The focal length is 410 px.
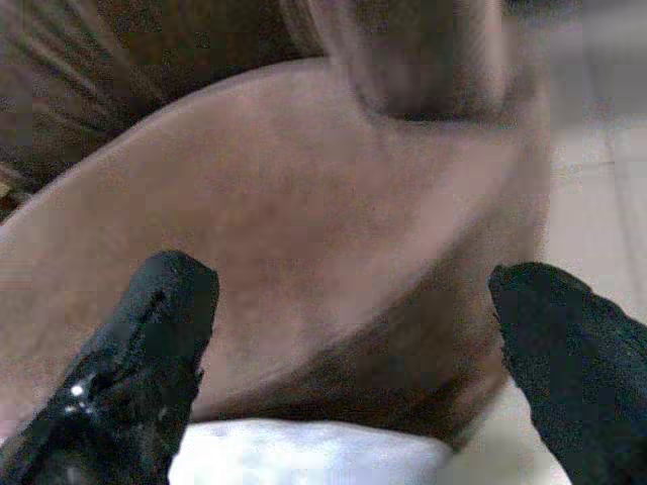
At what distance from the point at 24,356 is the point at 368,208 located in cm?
25.8

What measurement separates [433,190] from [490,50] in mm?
100

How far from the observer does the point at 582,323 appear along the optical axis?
7.0 centimetres

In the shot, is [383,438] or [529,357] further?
[383,438]

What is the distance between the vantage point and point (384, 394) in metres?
0.249

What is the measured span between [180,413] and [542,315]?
0.071 m

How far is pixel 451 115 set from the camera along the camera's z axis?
0.273 metres

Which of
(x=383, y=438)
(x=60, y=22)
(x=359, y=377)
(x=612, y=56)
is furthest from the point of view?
(x=612, y=56)

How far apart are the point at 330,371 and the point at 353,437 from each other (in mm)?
41

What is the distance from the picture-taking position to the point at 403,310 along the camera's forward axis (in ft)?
0.732

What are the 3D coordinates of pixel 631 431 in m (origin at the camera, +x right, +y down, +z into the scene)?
(0.044, 0.028, 0.057)

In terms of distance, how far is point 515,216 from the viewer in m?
0.266

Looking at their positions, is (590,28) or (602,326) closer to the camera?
(602,326)

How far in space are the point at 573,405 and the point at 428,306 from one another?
0.537ft

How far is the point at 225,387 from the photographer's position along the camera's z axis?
22.4 cm

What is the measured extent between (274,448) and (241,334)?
2.55 inches

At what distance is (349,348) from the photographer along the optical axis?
0.720 feet

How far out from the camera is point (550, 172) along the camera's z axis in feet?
0.967

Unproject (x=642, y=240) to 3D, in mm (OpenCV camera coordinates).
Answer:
(415, 6, 526)

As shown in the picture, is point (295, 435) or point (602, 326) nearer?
point (602, 326)

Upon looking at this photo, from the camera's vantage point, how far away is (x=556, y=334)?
74mm

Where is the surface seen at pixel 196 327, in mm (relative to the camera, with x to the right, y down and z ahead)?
(-25, 18, 82)

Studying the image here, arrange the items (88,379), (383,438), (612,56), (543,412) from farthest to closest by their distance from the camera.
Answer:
(612,56), (383,438), (543,412), (88,379)
